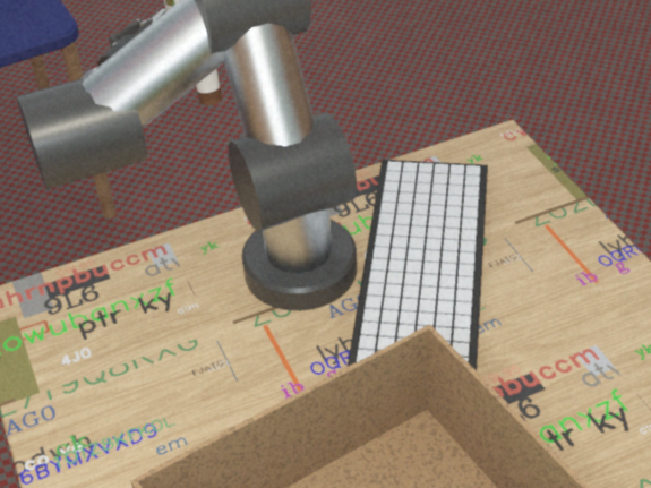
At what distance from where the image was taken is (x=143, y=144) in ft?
3.57

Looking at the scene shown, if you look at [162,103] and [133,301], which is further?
[133,301]

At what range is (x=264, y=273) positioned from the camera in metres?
1.17

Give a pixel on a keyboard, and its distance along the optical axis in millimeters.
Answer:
(423, 257), 1210 millimeters

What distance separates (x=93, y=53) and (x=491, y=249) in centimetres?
181.4

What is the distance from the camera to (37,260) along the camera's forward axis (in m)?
2.24

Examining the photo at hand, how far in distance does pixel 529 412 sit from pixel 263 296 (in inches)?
12.14

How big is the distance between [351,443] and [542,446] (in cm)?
20.8

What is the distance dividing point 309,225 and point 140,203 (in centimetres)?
128.8

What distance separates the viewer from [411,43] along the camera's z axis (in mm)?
2757

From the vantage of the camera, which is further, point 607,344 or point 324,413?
point 607,344

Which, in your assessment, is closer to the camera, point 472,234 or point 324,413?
point 324,413

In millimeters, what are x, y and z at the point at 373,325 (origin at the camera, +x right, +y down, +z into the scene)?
(49, 85, 1136)

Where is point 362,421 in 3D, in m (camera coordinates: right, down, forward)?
(0.035, 0.166, 1.019)

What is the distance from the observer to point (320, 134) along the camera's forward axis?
1090 mm

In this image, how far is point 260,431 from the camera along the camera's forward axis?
37.00 inches

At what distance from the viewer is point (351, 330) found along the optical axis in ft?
3.79

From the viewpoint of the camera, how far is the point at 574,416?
1060 mm
